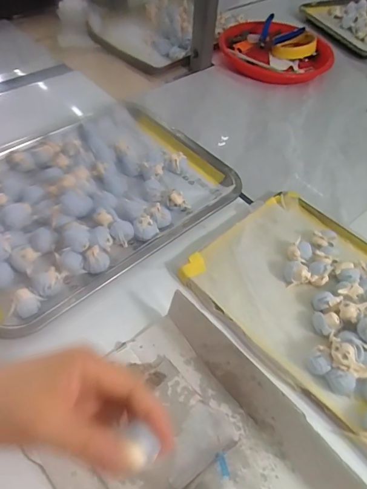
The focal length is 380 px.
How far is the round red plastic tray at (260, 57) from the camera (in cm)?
74.0
